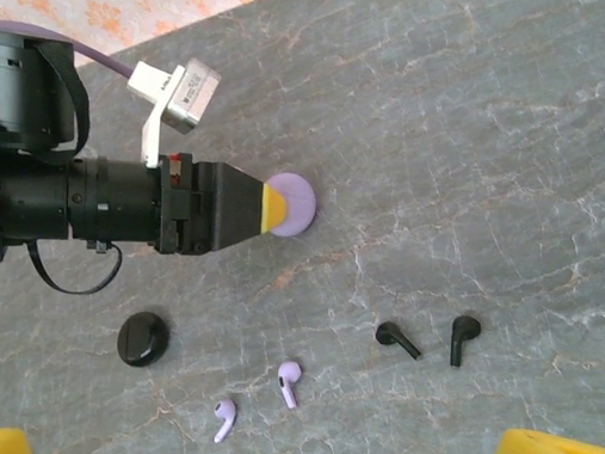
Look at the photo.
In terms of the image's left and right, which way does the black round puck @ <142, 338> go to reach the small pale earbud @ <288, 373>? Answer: right
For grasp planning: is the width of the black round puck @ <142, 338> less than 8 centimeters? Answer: yes
